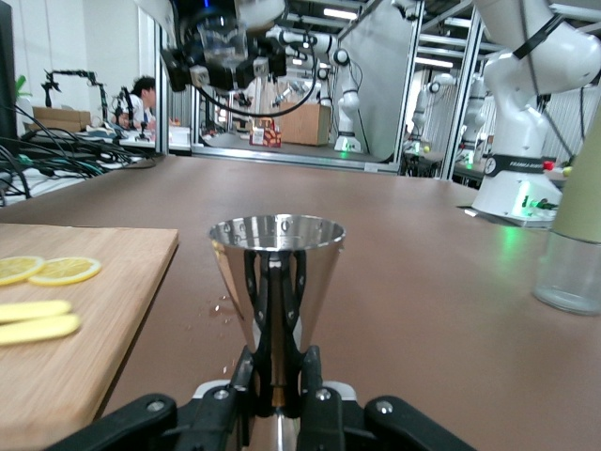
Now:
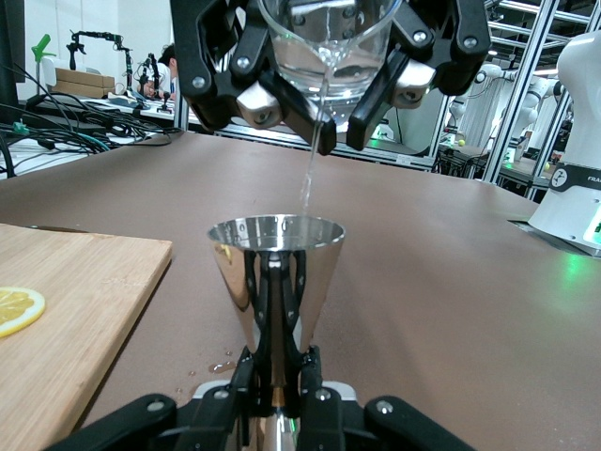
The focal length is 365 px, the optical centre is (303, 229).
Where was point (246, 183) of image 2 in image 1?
[228, 192]
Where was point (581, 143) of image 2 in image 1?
[503, 136]
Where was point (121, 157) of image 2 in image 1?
[116, 178]
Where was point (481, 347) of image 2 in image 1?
[416, 282]
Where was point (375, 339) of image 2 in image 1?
[337, 281]
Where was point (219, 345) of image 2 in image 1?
[224, 287]
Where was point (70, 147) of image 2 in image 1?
[68, 173]
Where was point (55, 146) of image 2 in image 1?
[55, 173]
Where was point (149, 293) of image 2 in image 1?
[168, 261]
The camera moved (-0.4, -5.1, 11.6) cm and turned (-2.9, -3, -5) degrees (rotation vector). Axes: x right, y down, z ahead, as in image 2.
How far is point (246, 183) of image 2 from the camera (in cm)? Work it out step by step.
Same point in image 1: (228, 192)
Lens distortion: small
With the camera's turn undone = (228, 192) rotated by (2.9, 3, 5) degrees = (252, 168)
Parallax in y = 168 − 183 = -15 px
Pixels from centre = 168 − 229 = -61 px
Depth = (focal length × move down − pixels from centre × move ahead) / parallax = (365 × (-5.1) − (-61) × 11.6) / (-15) = (-1861.5 − (-707.6)) / (-15) = -1153.9 / (-15) = 76.9 cm
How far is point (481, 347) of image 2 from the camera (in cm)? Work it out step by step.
Same point in image 1: (416, 282)
Lens distortion: small
With the camera's turn undone = (416, 282) rotated by (2.9, 3, 5) degrees = (432, 275)
Parallax in y = 275 − 347 = -72 px
Pixels from centre = 275 − 229 = 46 px
Depth = (focal length × move down − pixels from centre × move ahead) / parallax = (365 × (-5.1) − 46 × 11.6) / (-72) = (-1861.5 − 533.6) / (-72) = -2395.1 / (-72) = 33.3 cm
